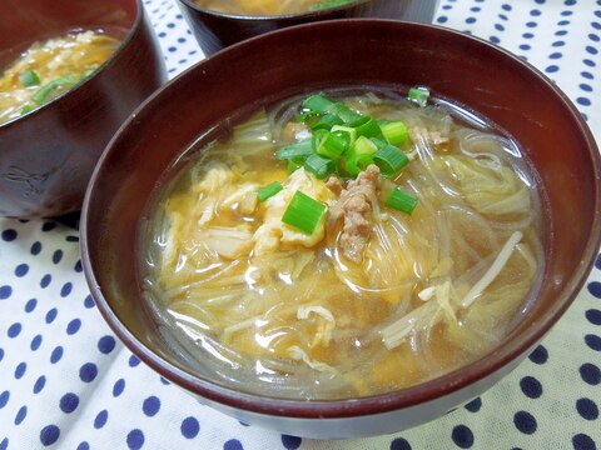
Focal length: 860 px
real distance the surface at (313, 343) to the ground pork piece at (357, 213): 1.3 inches
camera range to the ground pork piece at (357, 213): 7.9 inches
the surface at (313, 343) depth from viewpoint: 7.6 inches
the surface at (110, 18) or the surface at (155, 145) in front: the surface at (155, 145)
